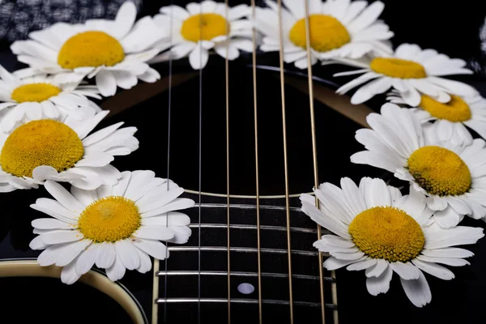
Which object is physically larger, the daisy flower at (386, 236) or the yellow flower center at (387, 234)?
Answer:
The daisy flower, I'd say.
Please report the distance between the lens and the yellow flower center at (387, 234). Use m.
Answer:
I'd estimate 0.284 meters.
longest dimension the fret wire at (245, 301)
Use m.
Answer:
Maybe 0.054 meters.
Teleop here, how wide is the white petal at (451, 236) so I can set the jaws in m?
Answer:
Close to 0.006 meters.
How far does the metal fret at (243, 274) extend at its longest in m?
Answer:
close to 0.056 meters
